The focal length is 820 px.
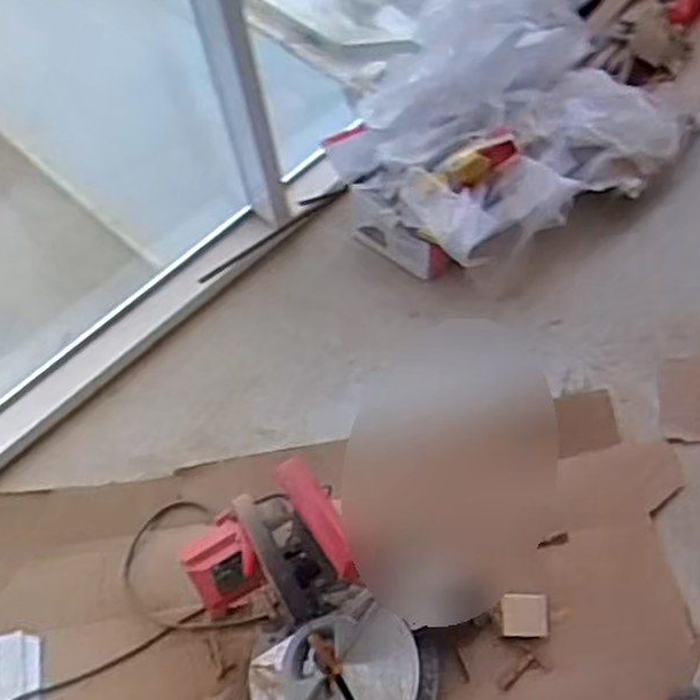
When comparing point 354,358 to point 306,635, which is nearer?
point 306,635

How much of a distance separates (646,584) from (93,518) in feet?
3.027

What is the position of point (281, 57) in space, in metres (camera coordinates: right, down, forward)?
(-0.170, -0.729, 2.043)

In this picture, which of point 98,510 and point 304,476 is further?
point 98,510

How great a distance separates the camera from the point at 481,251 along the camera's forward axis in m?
1.433

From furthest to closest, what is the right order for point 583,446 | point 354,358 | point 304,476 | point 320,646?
point 354,358, point 583,446, point 320,646, point 304,476

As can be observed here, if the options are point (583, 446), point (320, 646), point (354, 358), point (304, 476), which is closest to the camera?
point (304, 476)

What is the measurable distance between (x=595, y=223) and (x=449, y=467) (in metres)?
0.535

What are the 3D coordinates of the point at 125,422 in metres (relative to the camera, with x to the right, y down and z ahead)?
(-0.406, 0.132, 1.504)

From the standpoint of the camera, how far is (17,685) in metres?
1.327

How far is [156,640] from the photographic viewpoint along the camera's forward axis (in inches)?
52.98

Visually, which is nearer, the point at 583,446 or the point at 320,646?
the point at 320,646

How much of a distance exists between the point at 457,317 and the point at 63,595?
834 millimetres

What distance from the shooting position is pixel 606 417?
4.602ft

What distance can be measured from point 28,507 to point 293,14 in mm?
1364

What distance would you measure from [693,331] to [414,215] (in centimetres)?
53.4

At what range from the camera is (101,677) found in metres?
1.324

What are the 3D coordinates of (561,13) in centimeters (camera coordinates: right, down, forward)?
(41.1, -65.4, 156.9)

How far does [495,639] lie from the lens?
4.146ft

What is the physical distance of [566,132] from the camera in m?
1.480

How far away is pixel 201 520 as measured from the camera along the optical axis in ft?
4.721

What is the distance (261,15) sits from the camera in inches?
81.12

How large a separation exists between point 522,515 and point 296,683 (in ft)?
1.436
